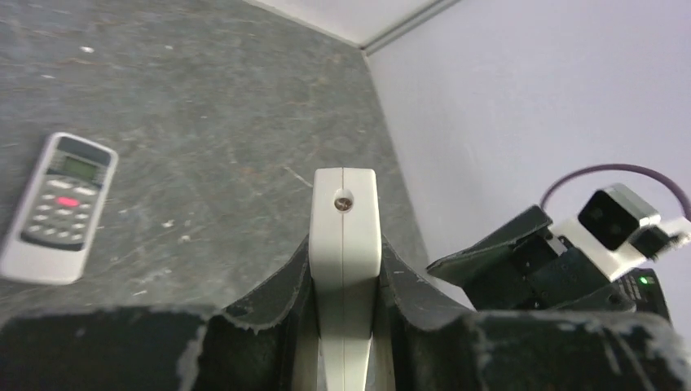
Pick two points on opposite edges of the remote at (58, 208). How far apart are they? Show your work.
Physical size ≈ 13.4 cm
Edges: (34, 283), (81, 137)
Size in the image = √((81 − 34)² + (283 − 137)²) = 153 px
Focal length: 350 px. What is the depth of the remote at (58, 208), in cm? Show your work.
Depth = focal length × physical size / size in the image = 350 × 13.4 / 153 = 30.7 cm
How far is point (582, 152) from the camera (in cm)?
70.0
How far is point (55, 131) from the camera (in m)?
0.328
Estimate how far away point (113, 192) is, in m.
0.354
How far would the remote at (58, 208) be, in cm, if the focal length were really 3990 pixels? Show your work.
Depth = focal length × physical size / size in the image = 3990 × 13.4 / 153 = 349.5 cm
